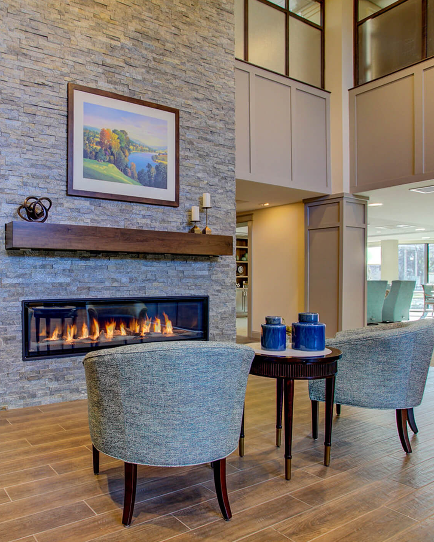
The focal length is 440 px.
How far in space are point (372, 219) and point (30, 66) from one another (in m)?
7.12

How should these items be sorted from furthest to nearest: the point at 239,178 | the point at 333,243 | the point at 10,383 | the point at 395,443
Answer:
1. the point at 333,243
2. the point at 239,178
3. the point at 10,383
4. the point at 395,443

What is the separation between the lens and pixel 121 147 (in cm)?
393

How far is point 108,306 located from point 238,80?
3074 mm

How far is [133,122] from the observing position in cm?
399

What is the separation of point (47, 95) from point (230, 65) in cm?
201

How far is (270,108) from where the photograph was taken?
544 cm

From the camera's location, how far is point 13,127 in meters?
3.41

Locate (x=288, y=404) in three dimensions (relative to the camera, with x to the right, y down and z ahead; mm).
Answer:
(358, 672, 2208)

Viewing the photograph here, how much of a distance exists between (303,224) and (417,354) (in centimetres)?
412

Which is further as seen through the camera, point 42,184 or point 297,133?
point 297,133

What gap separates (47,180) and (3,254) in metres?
0.69

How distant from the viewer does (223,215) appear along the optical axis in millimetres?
4561

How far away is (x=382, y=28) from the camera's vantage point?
19.2ft

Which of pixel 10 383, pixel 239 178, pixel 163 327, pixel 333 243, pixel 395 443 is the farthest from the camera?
pixel 333 243

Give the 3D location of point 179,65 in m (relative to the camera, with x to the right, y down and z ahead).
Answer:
(-0.37, -1.99, 4.28)

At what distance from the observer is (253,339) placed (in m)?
7.03

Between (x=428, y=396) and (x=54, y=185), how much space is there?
3.64m

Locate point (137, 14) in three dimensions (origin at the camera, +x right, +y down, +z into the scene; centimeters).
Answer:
(-72, -233, 401)

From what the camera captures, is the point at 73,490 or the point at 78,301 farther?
the point at 78,301

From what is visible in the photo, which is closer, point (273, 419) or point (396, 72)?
point (273, 419)

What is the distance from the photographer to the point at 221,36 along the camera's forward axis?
458cm

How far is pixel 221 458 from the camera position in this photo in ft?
6.05
